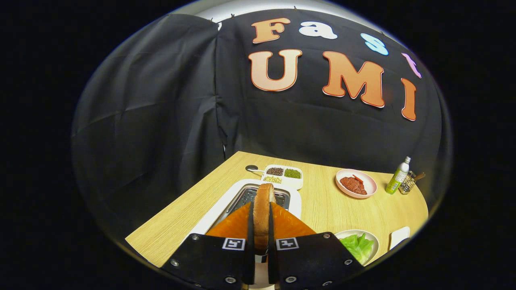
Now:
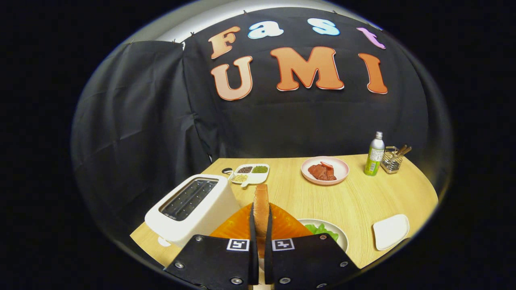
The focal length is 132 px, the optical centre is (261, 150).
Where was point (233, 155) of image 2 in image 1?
[250, 149]
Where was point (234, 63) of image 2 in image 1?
[280, 52]
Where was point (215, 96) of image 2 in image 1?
[245, 83]
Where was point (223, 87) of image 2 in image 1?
[260, 74]
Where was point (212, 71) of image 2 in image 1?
[250, 56]
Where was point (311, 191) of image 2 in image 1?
[346, 203]
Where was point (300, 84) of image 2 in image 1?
[346, 93]
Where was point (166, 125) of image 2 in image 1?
[184, 102]
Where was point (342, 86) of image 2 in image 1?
[382, 105]
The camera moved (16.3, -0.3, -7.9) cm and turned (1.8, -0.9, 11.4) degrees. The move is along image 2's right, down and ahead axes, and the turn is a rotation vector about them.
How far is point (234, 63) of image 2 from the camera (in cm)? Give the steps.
In image 1: (280, 52)
Lens distortion: too large to triangulate
Estimated depth ≈ 66.2 cm
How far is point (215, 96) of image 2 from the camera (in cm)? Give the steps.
In image 1: (245, 83)
Lens distortion: too large to triangulate
Estimated depth ≈ 85.3 cm
